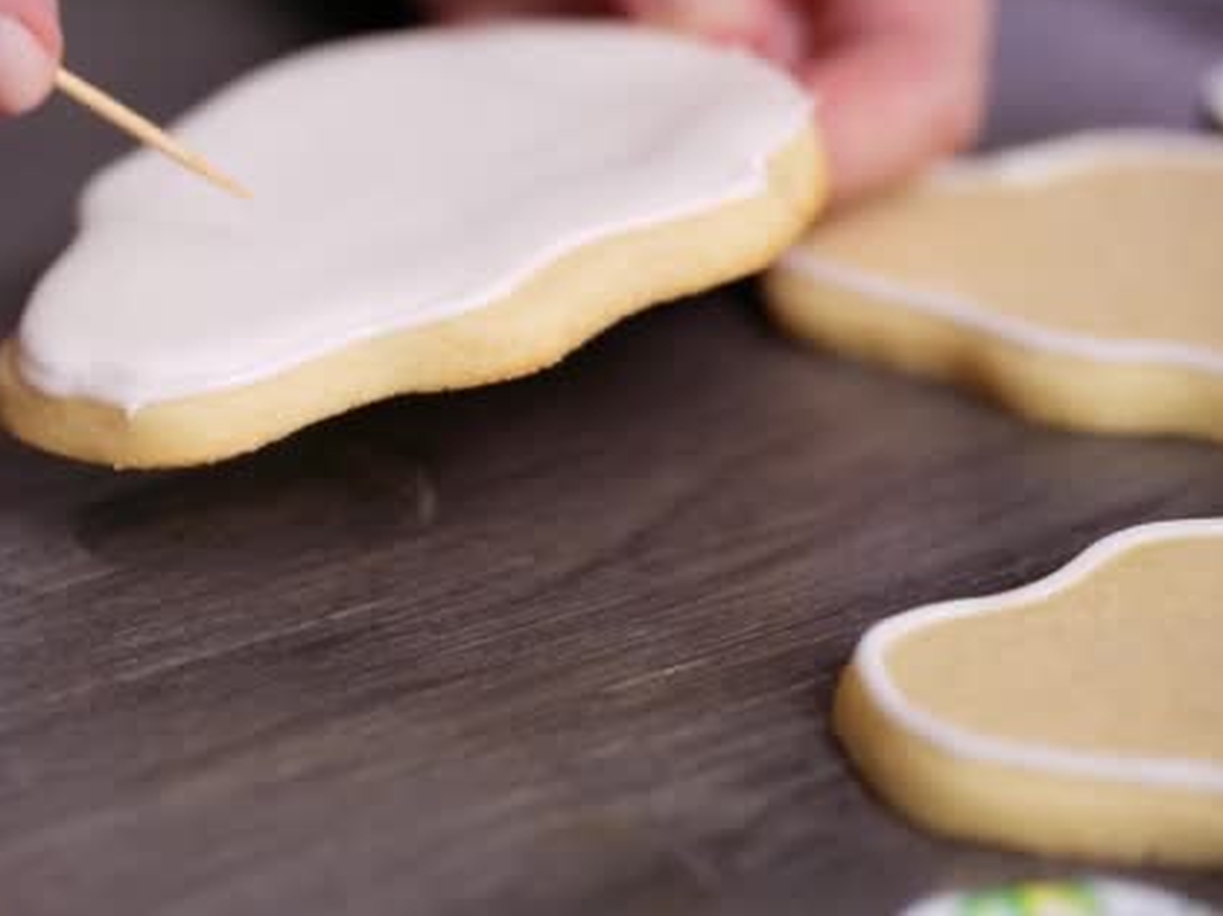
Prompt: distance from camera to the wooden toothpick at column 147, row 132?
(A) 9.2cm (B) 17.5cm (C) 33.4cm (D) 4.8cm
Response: C

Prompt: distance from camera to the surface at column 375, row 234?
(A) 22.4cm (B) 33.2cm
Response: B

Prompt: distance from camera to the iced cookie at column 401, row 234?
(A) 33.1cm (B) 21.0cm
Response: A

